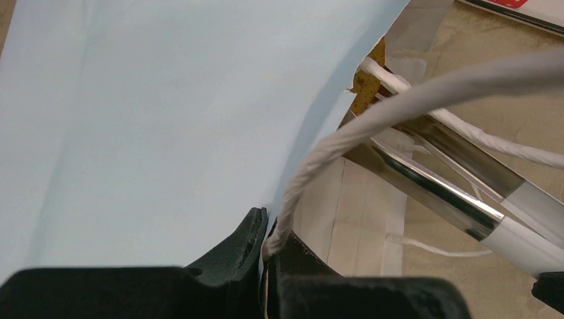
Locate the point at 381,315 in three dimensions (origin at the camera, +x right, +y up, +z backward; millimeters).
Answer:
(10, -16, -31)

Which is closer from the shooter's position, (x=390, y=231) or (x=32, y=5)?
(x=390, y=231)

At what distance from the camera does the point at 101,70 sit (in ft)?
0.876

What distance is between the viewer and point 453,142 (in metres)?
0.150

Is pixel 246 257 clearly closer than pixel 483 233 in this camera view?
Yes

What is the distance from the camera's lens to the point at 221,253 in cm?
8.8

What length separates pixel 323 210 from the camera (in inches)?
10.23

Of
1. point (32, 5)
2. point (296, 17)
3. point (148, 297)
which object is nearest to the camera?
point (148, 297)

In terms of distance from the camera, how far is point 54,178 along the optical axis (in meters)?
0.283

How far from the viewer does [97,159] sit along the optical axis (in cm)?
27.7

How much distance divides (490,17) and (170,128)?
1.024 ft

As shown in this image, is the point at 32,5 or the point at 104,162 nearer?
the point at 104,162

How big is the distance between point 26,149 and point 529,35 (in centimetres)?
48.6

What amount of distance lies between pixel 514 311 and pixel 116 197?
1.202ft

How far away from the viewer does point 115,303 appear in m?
0.031

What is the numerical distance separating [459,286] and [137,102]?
324mm

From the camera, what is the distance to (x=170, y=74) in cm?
24.5

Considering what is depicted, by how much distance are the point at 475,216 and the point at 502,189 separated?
0.061 ft

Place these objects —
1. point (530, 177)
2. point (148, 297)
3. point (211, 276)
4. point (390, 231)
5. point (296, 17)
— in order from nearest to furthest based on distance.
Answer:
point (148, 297), point (211, 276), point (296, 17), point (390, 231), point (530, 177)

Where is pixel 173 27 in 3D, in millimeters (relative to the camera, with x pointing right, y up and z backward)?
(-86, 104, -242)

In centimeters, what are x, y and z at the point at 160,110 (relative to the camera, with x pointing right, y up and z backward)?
(-10.0, 4.0, -25.1)

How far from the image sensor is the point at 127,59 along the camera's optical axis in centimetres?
25.7

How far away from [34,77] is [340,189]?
0.310 metres
